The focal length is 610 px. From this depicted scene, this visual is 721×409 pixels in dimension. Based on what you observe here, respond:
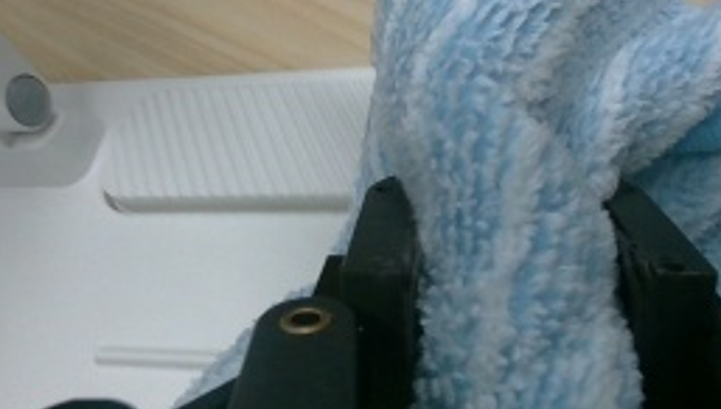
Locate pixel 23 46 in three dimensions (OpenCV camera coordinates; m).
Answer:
(-0.127, -0.061, 0.249)

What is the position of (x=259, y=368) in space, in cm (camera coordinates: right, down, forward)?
(-1.0, 1.7, 6.4)

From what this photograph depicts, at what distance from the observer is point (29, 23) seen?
0.26 m

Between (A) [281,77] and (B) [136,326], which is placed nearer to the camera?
(B) [136,326]

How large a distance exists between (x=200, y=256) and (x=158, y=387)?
0.117 feet

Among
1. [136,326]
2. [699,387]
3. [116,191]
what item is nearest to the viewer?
[699,387]

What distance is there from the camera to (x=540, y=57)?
0.253 ft

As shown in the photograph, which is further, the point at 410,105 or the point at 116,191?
the point at 116,191

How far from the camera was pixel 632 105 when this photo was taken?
7.7 centimetres

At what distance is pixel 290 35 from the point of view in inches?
8.40

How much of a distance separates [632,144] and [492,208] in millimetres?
25

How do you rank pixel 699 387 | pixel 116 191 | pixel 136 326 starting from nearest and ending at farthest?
1. pixel 699 387
2. pixel 136 326
3. pixel 116 191

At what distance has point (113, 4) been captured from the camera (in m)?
0.25

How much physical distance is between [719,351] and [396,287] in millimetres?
36

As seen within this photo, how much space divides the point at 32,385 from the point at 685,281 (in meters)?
0.16

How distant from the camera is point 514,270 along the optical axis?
71 millimetres

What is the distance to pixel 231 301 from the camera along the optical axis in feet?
0.53

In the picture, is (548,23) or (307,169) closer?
(548,23)

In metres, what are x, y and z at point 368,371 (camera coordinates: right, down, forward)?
(0.001, 0.020, 0.073)

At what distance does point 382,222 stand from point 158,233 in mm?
115

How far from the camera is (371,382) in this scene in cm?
7.3

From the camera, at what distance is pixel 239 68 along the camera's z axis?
0.21m

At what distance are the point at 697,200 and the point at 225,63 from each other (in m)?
0.17
